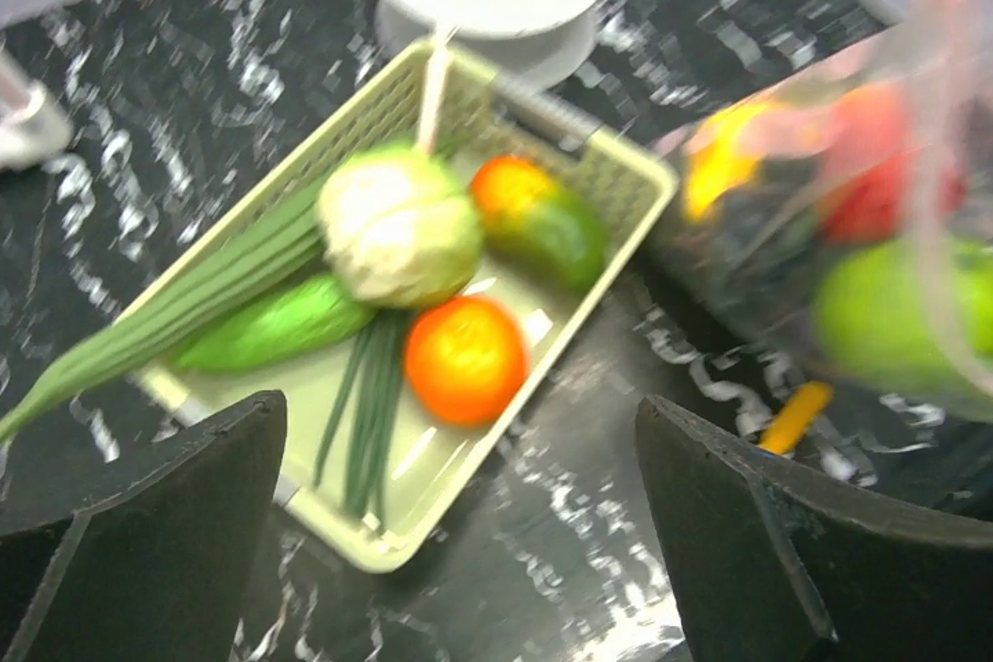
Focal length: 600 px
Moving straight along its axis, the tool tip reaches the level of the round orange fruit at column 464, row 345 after 14.2cm.
